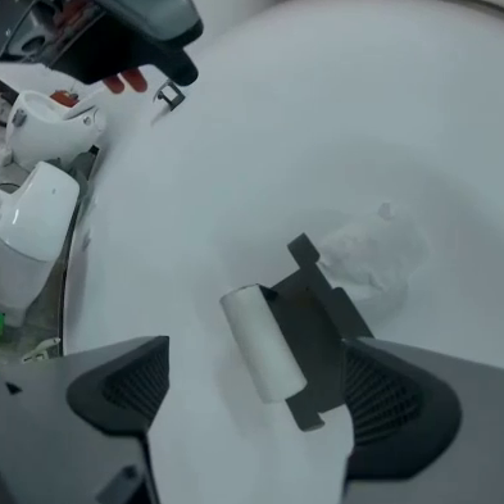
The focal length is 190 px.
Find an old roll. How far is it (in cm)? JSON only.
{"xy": [263, 340], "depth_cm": 14.6}
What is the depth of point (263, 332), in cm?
15.0
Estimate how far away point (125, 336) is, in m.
0.370
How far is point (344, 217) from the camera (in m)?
0.236
